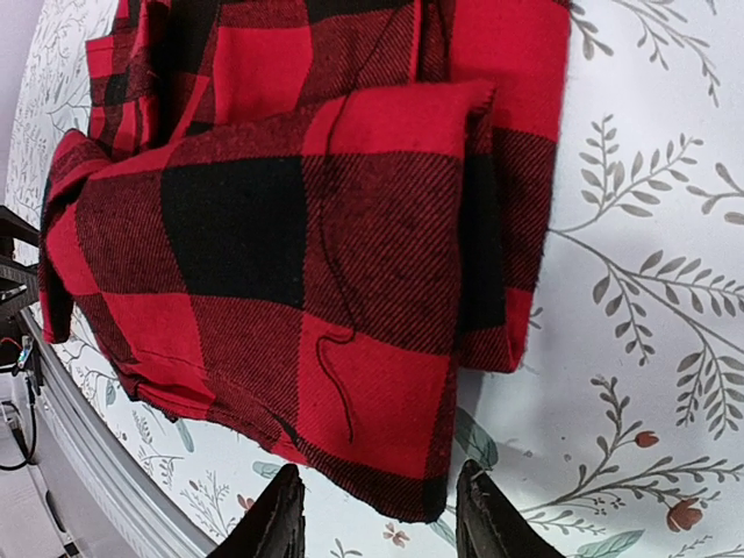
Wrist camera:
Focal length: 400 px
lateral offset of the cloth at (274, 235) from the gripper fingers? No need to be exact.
Left: 24 mm.
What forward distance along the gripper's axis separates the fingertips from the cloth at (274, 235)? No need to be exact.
22 mm.
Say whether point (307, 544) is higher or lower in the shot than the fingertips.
Lower.
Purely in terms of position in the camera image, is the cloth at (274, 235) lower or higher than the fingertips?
Higher.
